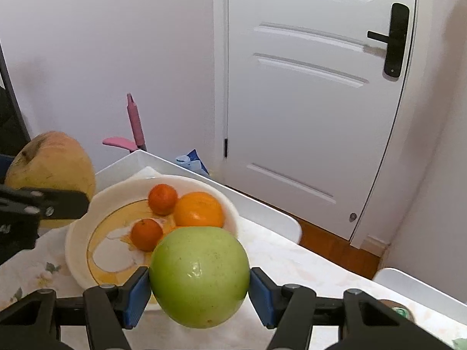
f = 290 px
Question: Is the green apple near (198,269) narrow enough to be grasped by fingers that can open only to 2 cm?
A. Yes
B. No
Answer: B

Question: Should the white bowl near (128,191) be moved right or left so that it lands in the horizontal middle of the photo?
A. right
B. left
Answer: A

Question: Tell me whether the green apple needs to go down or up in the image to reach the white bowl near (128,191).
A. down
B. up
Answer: B

